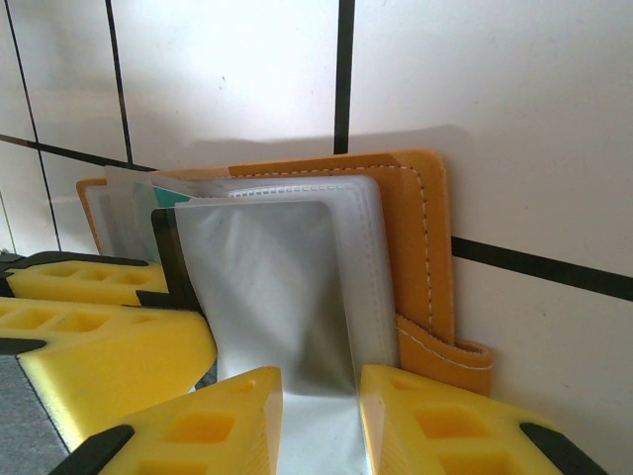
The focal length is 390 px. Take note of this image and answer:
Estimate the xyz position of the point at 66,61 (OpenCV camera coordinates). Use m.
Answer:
(-0.105, -0.076, 0.163)

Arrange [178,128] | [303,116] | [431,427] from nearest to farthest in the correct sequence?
[431,427] → [303,116] → [178,128]

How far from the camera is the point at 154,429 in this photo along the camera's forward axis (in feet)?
0.207

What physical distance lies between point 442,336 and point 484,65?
0.052m

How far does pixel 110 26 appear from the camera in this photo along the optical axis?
0.447 ft

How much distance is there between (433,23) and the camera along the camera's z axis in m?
0.070

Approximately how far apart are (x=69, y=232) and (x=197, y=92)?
14.5cm

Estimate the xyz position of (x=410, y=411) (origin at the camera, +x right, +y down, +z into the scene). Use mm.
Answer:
(16, 29, 67)

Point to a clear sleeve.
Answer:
(267,287)

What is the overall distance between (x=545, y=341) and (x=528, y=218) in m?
0.024

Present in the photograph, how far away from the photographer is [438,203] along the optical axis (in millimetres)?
73

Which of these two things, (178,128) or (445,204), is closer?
(445,204)

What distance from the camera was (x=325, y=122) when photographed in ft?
0.296

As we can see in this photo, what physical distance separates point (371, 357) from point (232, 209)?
46 millimetres

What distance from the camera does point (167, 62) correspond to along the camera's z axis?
12.1cm

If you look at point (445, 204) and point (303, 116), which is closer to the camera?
point (445, 204)

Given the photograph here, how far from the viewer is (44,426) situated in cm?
8.3

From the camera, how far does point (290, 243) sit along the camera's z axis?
86mm
